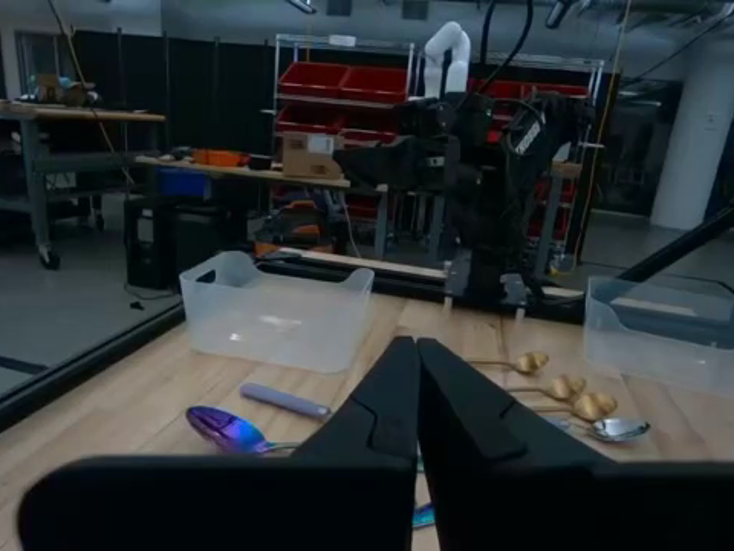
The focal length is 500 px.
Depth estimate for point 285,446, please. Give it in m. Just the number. 0.40
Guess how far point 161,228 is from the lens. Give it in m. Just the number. 3.06
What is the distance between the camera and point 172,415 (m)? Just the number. 0.43
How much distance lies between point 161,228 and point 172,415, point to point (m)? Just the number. 2.88
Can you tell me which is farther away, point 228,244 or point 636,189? point 636,189
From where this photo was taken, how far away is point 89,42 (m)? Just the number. 4.69
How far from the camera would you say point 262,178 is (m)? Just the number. 2.94
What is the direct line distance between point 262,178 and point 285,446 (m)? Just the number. 2.69
